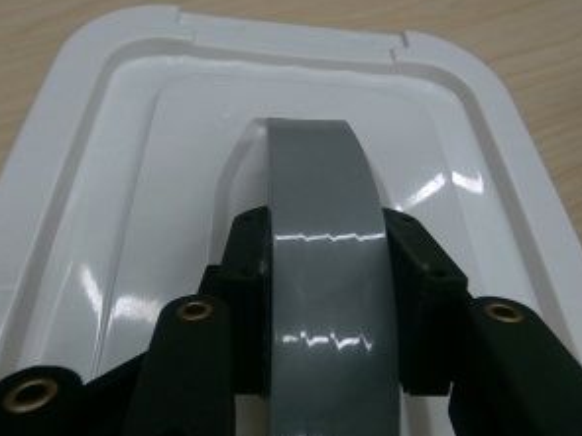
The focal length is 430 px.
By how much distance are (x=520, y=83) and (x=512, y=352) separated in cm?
24.6

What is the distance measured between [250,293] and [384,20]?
0.25 metres

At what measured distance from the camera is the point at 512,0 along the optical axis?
0.977 ft

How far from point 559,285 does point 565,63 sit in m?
0.19

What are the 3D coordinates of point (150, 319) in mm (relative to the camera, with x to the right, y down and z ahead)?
(-38, 28, 116)

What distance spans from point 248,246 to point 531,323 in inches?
1.93

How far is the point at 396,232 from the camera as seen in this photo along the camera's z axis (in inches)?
3.31

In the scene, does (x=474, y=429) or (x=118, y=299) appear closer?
(x=474, y=429)

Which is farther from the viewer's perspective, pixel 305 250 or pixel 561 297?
pixel 561 297

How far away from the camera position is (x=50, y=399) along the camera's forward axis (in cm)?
5.4

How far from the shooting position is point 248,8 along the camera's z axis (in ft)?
0.84

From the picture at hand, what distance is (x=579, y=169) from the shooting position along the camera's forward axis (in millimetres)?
230

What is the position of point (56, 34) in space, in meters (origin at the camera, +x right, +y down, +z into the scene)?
(-0.128, -0.100, 0.228)

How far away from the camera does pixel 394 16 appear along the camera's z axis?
10.71 inches

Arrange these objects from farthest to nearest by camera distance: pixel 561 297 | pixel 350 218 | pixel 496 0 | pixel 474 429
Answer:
1. pixel 496 0
2. pixel 561 297
3. pixel 350 218
4. pixel 474 429

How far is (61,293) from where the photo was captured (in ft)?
0.36

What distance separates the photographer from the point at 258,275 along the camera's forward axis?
0.07 m

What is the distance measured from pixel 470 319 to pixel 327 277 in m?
0.03

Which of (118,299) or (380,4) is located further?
(380,4)

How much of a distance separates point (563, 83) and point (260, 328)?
27.5 centimetres

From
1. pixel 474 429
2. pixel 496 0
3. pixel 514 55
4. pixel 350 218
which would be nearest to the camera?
pixel 474 429

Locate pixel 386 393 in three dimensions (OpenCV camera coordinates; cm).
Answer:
(1.7, 3.1, 7.6)

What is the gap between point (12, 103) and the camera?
0.20 metres
